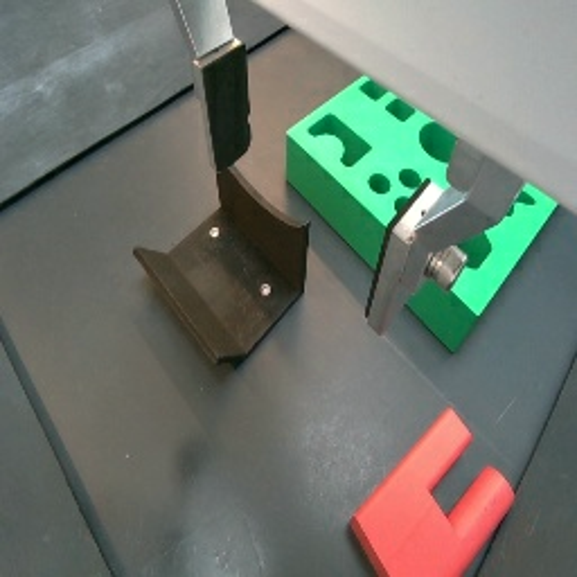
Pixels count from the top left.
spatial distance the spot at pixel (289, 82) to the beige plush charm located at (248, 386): Not visible.
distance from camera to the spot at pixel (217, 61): 150 millimeters.
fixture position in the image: (226, 282)
